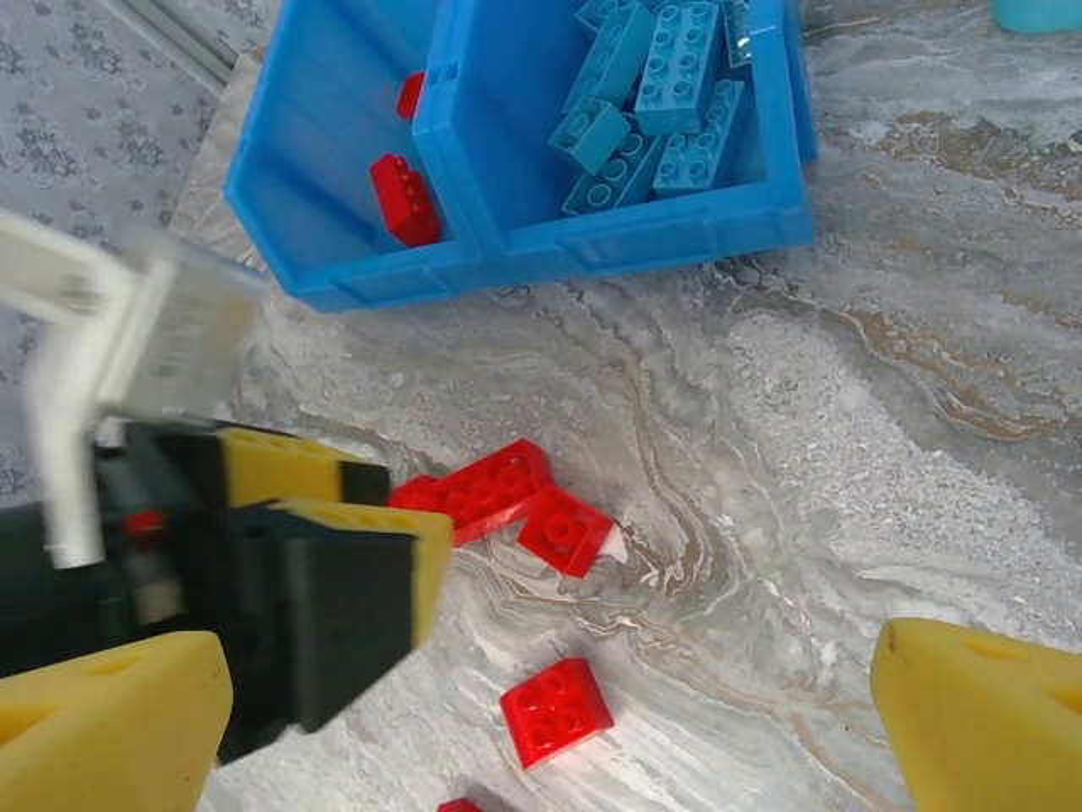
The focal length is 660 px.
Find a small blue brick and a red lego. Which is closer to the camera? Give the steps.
Small blue brick: pixel (685, 49), depth: about 32.9 cm
Red lego: pixel (553, 711), depth: about 28.3 cm
Depths: 28.3 < 32.9
Closer: red lego
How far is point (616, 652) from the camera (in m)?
0.30
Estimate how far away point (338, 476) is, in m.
0.24
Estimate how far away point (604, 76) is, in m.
0.36
